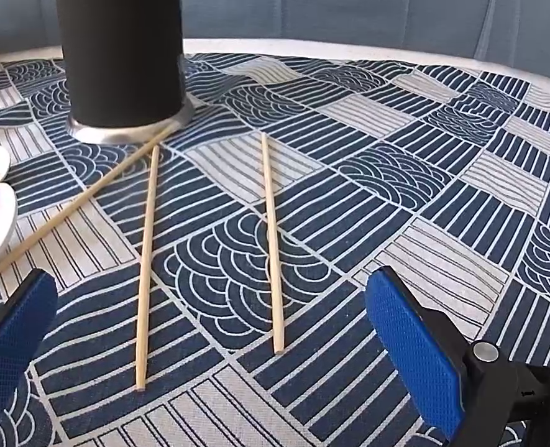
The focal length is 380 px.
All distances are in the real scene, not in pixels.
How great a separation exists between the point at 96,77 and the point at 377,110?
26.3 cm

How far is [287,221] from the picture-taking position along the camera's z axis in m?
0.225

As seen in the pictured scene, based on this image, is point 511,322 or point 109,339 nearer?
point 109,339

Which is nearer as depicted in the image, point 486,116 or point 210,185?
point 210,185

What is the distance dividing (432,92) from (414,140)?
0.148 metres

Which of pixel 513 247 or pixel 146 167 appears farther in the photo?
pixel 146 167

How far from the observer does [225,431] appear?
12.8 cm

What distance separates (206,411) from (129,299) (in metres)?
0.066

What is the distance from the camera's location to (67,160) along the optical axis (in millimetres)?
256

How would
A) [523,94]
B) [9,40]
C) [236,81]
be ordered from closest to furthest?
1. [236,81]
2. [523,94]
3. [9,40]

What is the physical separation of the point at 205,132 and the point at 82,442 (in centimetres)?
24.2

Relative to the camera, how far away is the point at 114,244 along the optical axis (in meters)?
0.195

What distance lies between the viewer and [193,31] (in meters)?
0.524

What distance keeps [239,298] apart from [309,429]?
0.072m

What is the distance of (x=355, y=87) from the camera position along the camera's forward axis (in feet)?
1.362

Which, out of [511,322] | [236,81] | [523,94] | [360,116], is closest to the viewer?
[511,322]

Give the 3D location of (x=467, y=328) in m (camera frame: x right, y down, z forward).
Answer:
(0.097, 0.055, 0.169)

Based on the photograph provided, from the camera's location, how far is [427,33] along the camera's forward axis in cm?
52.3

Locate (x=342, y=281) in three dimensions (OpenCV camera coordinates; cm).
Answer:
(3.5, 3.0, 19.1)

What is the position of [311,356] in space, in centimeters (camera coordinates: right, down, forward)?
(1.7, 5.7, 15.7)

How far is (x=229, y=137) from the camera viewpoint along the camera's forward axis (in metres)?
0.296

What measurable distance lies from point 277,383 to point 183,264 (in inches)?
3.15

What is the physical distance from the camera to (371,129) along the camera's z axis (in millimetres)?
330
